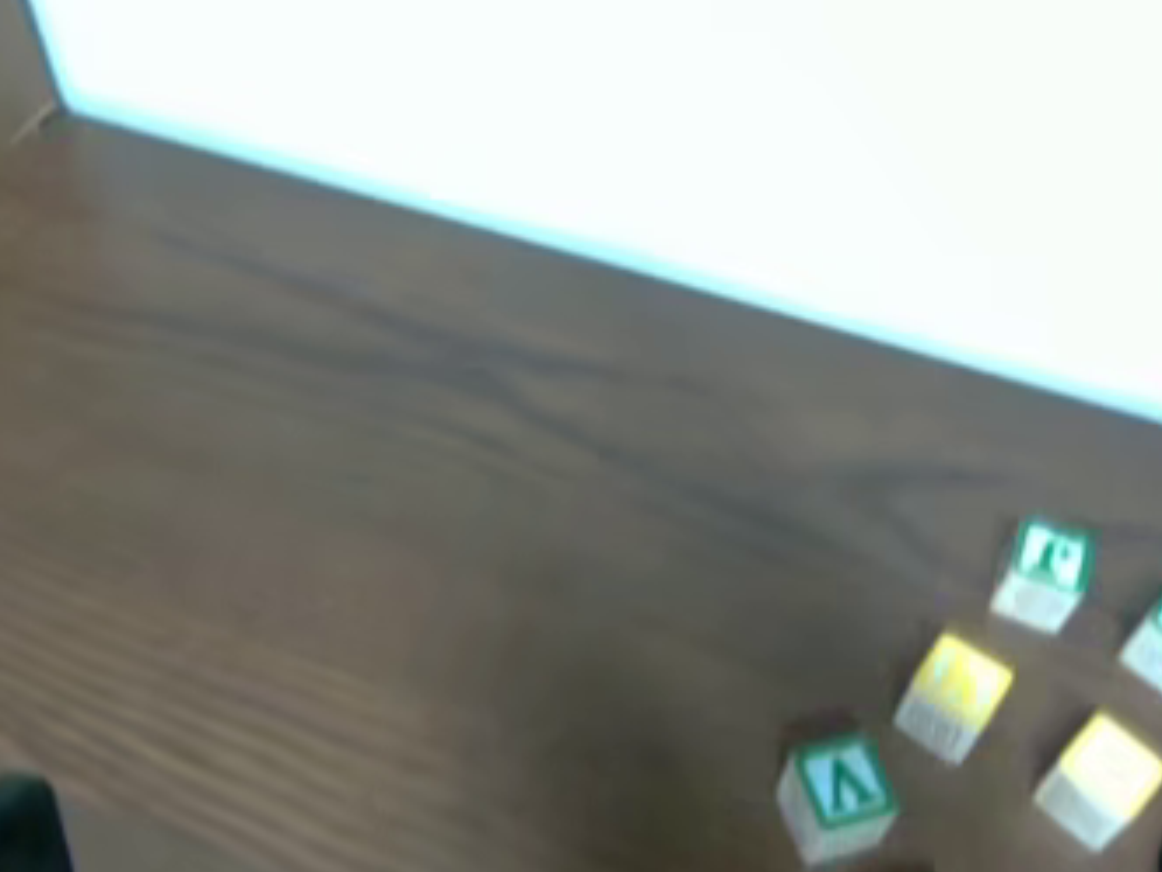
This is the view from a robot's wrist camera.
The estimated width of the pale block @ (960, 684) is 0.031 m.
The scene depth at the pale block @ (960, 684) is 0.427 m.
Seen from the camera, the yellow block @ (1114, 768) lies at a depth of 0.408 m.
